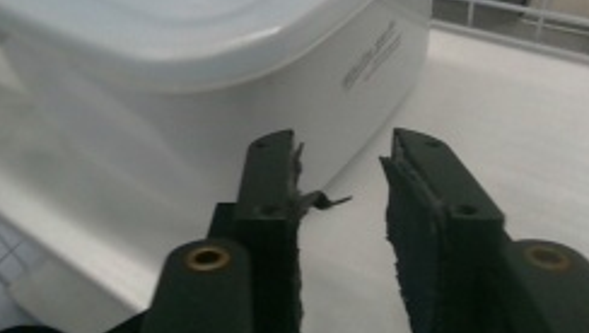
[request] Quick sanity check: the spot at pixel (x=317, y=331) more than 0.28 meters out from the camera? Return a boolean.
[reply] False
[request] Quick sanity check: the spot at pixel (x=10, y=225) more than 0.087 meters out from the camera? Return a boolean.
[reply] True
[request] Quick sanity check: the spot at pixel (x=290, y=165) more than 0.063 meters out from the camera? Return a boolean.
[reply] True
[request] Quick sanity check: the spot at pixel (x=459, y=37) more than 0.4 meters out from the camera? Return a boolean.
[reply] False
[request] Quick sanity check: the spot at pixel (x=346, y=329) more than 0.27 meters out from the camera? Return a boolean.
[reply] False
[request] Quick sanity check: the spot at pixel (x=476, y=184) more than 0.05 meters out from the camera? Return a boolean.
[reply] True
